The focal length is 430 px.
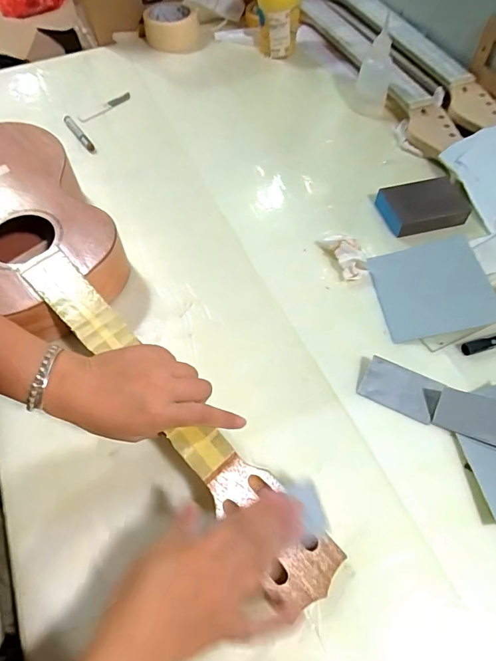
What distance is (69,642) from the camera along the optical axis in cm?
33.3

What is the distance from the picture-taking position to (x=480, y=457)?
0.39 meters

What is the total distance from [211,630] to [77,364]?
218mm

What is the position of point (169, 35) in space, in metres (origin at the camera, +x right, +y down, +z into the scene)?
(-0.149, -0.557, 0.805)

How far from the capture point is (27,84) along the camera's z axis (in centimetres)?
75.4

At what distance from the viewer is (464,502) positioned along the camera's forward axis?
1.248ft

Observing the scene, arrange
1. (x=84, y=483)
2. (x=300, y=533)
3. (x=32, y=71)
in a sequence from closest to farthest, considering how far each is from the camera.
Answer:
(x=300, y=533)
(x=84, y=483)
(x=32, y=71)

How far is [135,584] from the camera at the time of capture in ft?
0.95

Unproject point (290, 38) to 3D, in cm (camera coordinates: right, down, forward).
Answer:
(7.6, -51.3, 75.1)

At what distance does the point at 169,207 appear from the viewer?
581 millimetres

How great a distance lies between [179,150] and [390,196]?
0.32 meters

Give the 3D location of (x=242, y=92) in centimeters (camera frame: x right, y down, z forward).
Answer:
(-1.0, -41.6, 74.5)

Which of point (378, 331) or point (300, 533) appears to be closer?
point (300, 533)

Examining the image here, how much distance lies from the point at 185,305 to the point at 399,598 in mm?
352

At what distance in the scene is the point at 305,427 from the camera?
1.372 ft

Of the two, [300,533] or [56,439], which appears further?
[56,439]

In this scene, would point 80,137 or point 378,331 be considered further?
point 80,137

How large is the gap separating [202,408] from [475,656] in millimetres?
280

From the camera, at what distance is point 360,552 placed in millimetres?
363

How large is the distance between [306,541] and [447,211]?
420mm

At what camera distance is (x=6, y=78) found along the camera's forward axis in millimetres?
765

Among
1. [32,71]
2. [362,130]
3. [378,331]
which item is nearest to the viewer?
[378,331]

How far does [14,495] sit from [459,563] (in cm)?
39.7
